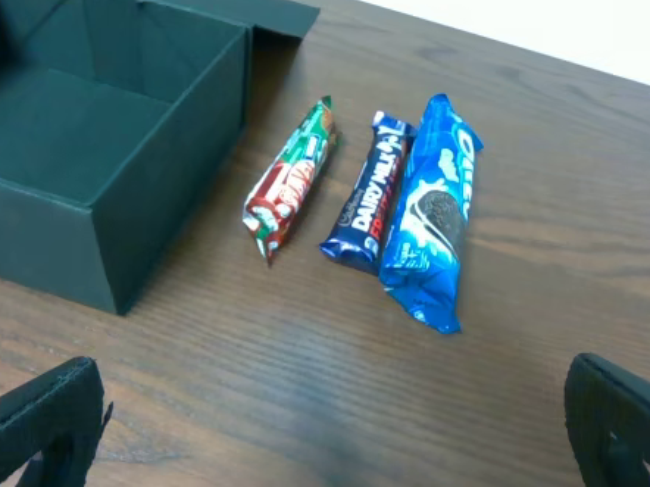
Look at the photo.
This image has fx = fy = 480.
Input: How wide is the green-and-red packet seen at 280,192 from the gripper's point of view? Tell me briefly.
Output: Width-wise, the green-and-red packet seen at 280,192 comes in at 2.7cm.
Input: I want to know how far the green-and-red packet seen at 280,192 is from the camera. Tell me briefly.
Output: From the viewpoint of this photo, the green-and-red packet seen at 280,192 is 28.6cm away.
